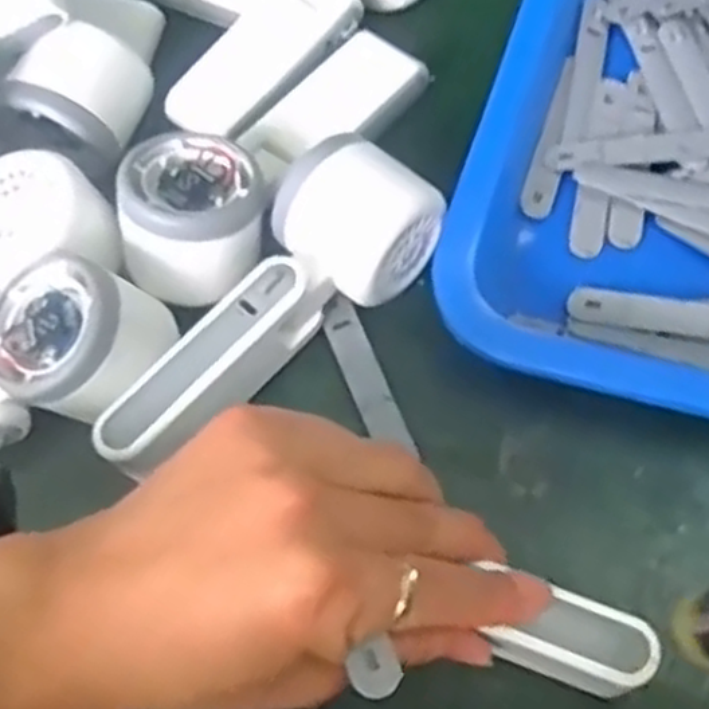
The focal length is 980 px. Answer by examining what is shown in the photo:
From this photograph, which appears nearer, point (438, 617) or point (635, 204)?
point (438, 617)

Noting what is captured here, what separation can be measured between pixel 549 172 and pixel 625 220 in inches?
1.62

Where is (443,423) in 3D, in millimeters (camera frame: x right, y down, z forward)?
(37, 28, 403)

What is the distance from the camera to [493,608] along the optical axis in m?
0.313

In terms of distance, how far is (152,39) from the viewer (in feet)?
1.604

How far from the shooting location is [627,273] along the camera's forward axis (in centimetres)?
41.9

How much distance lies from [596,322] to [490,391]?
0.175ft

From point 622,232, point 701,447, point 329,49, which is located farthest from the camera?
point 329,49

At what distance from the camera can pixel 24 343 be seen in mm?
395

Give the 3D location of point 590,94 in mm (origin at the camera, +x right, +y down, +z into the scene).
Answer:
(113, -125, 456)

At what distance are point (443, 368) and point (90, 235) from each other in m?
0.157

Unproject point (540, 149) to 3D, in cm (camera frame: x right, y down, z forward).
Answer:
(8.6, -9.5, 44.2)

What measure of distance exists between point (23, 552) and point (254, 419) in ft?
0.260

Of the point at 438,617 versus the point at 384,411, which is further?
the point at 384,411

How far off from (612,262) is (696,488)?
0.105 meters

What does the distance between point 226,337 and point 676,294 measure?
0.623ft

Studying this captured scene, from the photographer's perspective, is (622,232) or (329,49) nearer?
(622,232)

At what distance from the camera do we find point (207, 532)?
285 mm

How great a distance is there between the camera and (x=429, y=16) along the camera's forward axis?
51.2cm

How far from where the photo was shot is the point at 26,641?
0.288 metres

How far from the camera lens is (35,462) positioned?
420mm

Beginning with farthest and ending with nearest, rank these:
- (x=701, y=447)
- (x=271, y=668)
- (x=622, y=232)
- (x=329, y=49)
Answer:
(x=329, y=49), (x=622, y=232), (x=701, y=447), (x=271, y=668)

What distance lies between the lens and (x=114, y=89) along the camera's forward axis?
46.1 cm
